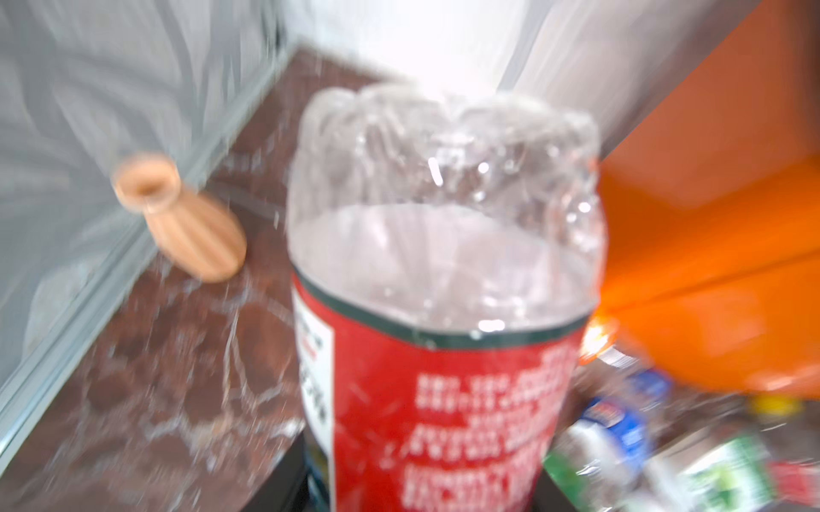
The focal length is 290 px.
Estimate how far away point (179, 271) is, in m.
0.303
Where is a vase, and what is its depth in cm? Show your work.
Position in the image: (186, 231)
Edges: (156, 245), (201, 193)
Apparent span = √((201 - 156)² + (245 - 193)²) = 69 px
Real span ≈ 5.3 cm
Depth = focal length × real span / apparent span = 290 × 5.3 / 69 = 22.3 cm
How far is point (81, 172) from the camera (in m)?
0.295
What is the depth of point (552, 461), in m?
0.263
